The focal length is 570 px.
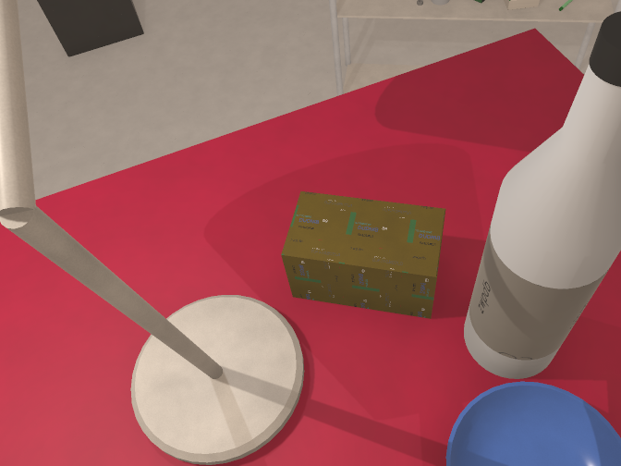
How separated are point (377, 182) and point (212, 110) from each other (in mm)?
1438

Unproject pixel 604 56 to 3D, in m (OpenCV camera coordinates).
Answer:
(0.124, -0.074, 0.236)

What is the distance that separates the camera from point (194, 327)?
19.50 inches

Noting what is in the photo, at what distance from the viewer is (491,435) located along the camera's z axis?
1.406 feet

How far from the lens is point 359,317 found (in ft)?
1.651

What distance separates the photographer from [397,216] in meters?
0.471

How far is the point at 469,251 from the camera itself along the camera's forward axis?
1.736ft

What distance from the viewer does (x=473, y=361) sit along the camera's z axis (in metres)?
0.469

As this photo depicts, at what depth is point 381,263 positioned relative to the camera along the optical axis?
1.466 feet

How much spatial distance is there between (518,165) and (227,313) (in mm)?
281

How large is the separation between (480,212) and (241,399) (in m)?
0.286

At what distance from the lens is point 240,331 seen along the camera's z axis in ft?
1.602

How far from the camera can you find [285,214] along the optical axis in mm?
578

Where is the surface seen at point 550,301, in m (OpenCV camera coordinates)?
(0.149, 0.043, 0.348)

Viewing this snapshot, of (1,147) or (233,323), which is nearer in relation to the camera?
(1,147)

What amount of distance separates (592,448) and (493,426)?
0.230ft

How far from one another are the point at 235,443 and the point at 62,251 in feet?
0.879

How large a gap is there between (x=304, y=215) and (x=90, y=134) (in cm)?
163.8

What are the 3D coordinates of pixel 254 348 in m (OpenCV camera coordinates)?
(-0.047, 0.096, 0.478)
